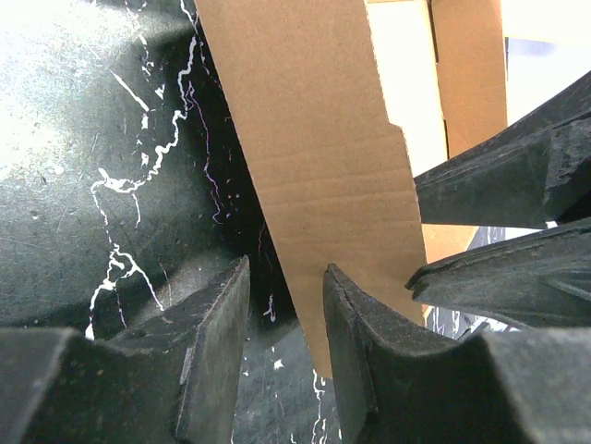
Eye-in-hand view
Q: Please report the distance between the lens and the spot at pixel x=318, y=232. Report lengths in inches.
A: 5.7
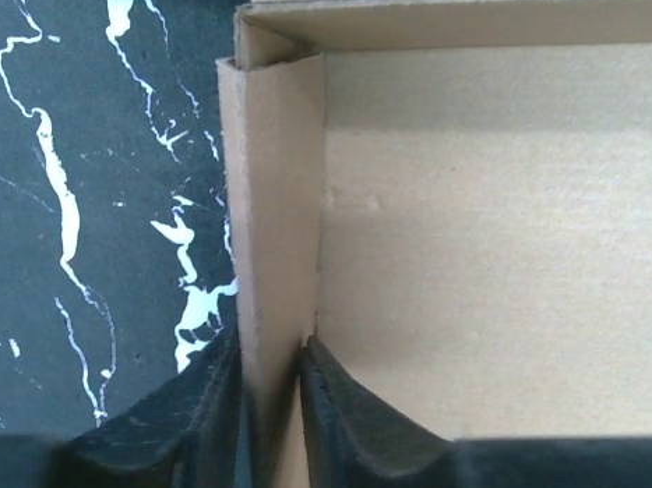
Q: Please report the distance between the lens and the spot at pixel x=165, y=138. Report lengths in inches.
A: 6.0
